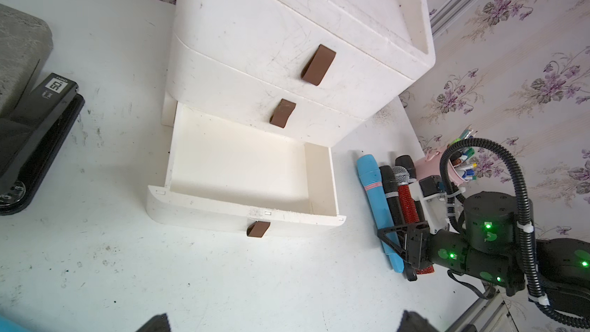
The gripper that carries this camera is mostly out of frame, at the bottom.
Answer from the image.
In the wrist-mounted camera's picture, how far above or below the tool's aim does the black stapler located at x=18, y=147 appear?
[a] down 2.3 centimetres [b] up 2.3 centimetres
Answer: [b]
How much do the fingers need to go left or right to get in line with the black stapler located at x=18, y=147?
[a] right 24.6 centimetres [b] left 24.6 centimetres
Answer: [b]
